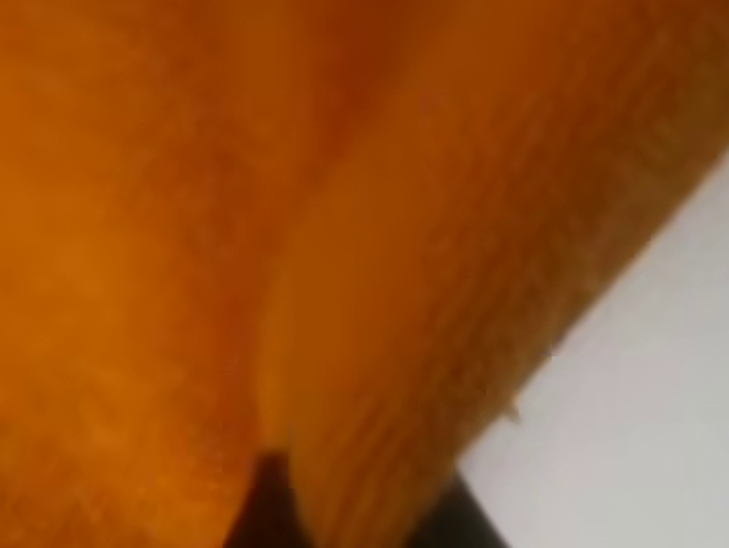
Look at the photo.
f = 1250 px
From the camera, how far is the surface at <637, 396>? 14.1cm.
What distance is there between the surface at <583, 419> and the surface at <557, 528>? 1.5cm.
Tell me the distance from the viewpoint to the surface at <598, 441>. 14.3cm.
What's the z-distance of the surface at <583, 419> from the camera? 14.2cm.
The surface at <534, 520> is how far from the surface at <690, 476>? 1.8cm.
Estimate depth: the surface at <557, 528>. 14.8cm.
